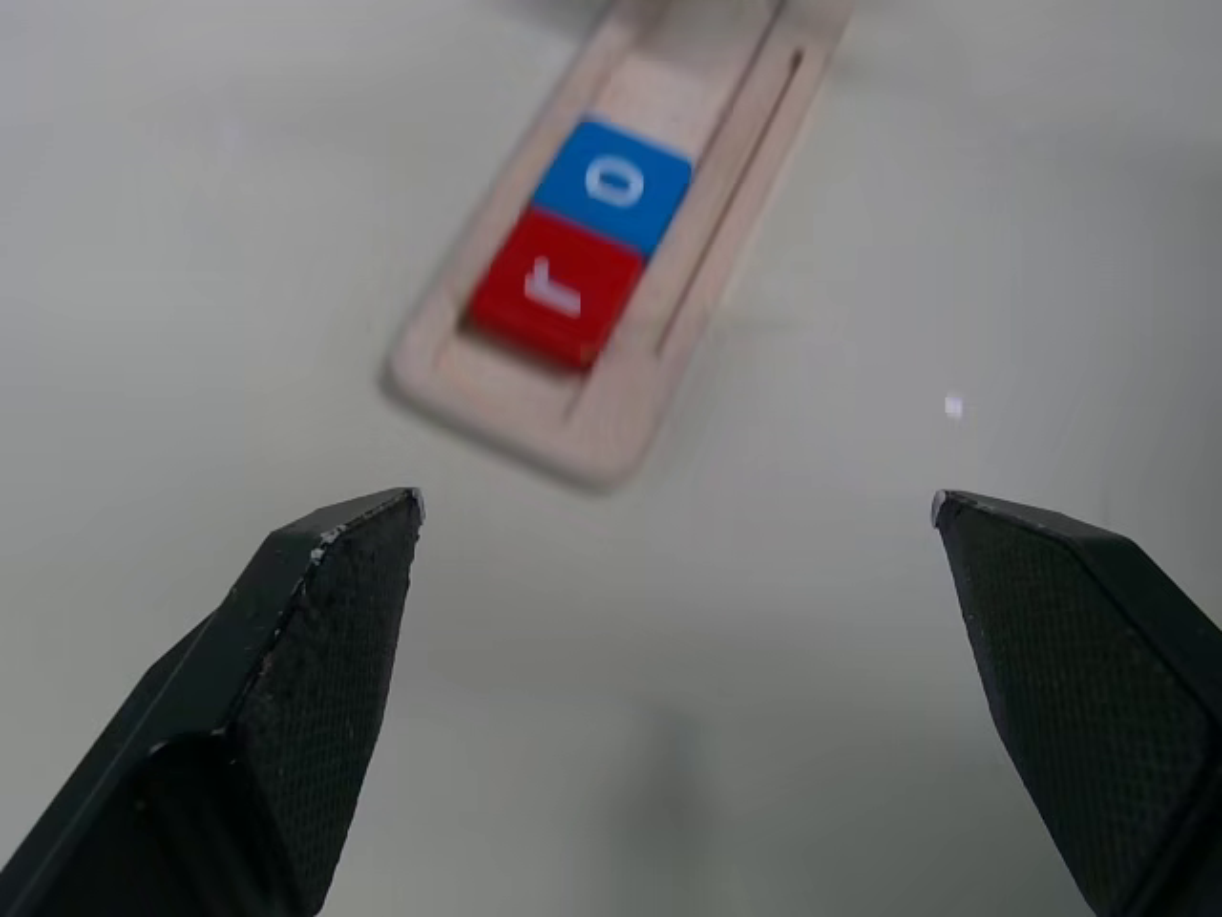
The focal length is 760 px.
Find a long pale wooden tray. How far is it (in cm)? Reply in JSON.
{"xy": [718, 85], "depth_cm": 19.4}
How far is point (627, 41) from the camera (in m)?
0.194
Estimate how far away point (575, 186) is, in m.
0.176
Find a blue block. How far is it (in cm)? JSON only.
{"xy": [613, 182], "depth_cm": 17.7}
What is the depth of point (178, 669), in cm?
6.1
